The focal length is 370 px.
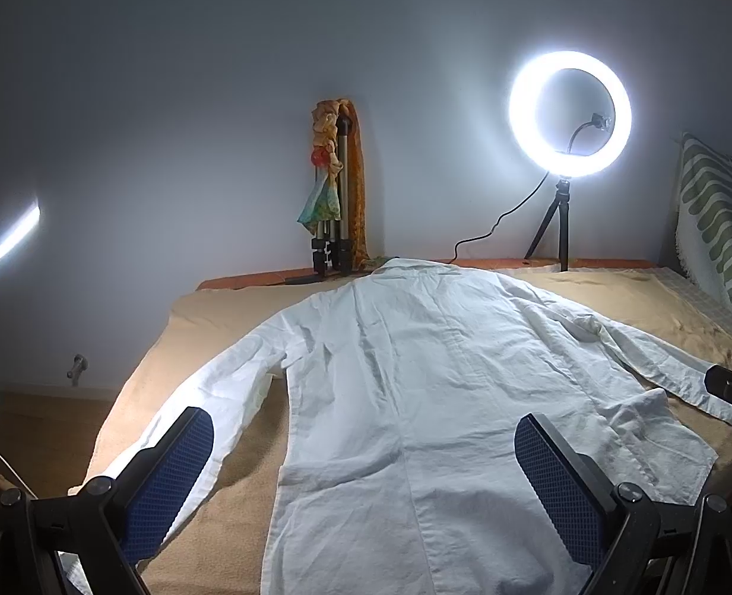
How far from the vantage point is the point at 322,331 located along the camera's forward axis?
1.651ft

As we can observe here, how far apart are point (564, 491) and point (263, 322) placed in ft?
1.717

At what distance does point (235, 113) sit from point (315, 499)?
0.658 meters

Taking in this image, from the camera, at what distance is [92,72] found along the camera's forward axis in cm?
50.8

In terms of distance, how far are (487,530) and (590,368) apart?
0.922 feet

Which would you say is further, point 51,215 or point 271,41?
point 51,215

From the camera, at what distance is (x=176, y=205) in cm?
66.9

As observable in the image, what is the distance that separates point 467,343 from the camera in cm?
47.2

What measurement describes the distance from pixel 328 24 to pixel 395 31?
0.129 meters

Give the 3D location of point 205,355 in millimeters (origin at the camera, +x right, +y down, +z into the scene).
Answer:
(-225, 82, 474)

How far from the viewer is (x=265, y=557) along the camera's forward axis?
0.731ft

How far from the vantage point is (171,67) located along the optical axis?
544mm

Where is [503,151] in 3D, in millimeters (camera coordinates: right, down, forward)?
(290, -307, 686)

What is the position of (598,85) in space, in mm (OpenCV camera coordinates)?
(480, -436, 542)

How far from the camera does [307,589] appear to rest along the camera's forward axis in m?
0.199

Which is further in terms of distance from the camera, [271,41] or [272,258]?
[272,258]

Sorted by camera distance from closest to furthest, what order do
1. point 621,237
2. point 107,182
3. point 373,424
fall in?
point 373,424 < point 107,182 < point 621,237

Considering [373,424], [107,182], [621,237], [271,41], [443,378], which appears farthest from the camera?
[621,237]

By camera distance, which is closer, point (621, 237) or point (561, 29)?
point (561, 29)

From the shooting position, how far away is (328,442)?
329mm

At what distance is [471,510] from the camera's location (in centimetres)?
25.4

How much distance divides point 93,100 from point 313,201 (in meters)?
0.566

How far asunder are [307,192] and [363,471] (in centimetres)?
54.7
